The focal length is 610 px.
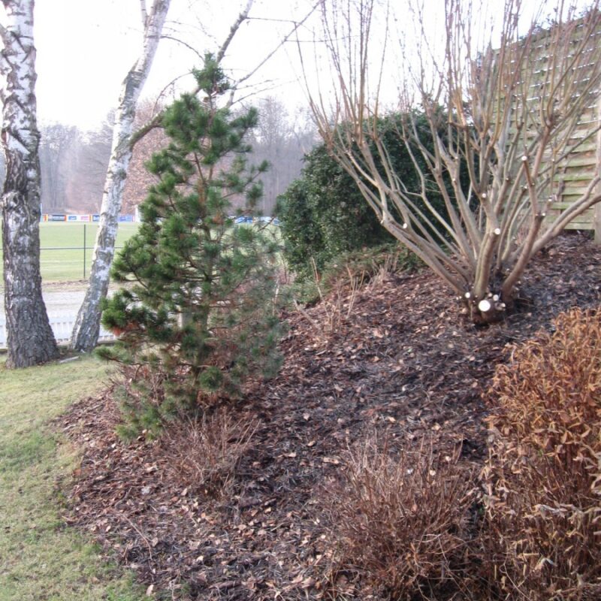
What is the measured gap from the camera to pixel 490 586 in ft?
8.89

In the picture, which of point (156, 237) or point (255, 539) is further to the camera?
point (156, 237)

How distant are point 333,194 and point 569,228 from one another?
111 inches

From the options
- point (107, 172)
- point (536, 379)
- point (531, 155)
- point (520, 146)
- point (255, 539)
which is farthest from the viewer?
point (107, 172)

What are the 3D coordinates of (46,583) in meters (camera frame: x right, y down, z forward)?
(-1.40, 1.56, 3.35)

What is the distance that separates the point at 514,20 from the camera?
4.35 m

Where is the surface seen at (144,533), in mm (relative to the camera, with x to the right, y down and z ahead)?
(-932, 1390, 3633)

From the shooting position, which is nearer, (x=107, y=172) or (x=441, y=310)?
(x=441, y=310)

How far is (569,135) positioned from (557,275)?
1.35 meters

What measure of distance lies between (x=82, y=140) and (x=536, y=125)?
27128 millimetres

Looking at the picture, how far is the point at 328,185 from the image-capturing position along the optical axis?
7762mm

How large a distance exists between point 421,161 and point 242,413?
14.5 ft

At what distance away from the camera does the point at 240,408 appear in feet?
15.3

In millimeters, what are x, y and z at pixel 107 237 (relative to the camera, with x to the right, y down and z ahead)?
(-2515, -825, 7902)

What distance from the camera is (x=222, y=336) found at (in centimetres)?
448

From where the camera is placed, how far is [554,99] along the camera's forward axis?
425 centimetres

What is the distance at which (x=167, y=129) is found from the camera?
439 centimetres

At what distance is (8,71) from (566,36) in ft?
20.0

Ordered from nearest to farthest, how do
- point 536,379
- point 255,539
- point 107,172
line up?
point 536,379, point 255,539, point 107,172

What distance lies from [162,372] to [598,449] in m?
3.13

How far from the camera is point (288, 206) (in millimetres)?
8711

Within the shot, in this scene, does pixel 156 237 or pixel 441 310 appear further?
pixel 441 310

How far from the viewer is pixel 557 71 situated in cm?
546
